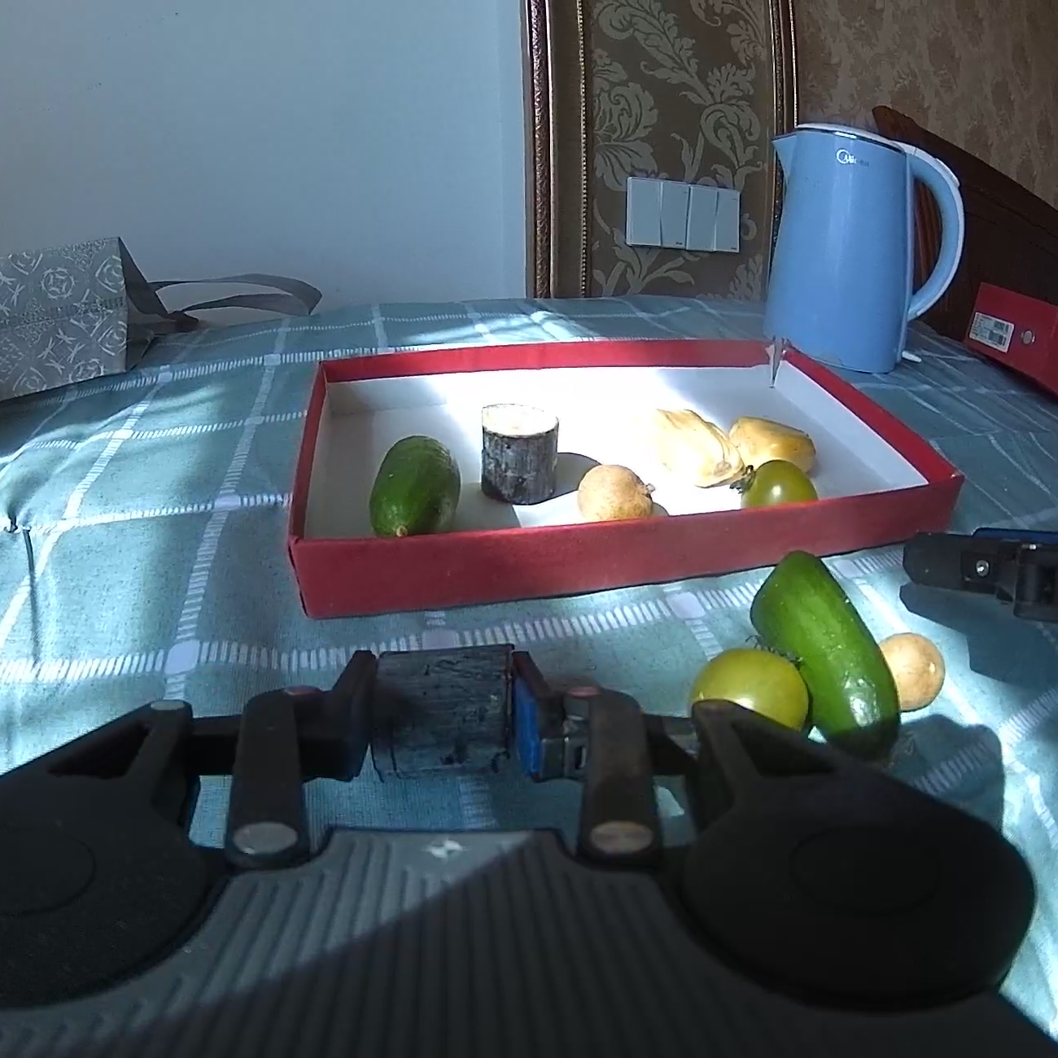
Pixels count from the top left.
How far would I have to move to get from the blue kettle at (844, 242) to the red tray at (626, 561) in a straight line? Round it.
45 cm
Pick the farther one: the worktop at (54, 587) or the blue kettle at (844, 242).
the blue kettle
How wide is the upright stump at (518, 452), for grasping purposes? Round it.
3 cm
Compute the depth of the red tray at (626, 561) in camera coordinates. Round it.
21 cm
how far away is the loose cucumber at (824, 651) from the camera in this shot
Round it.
15 cm
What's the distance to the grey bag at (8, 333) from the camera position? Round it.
40 cm
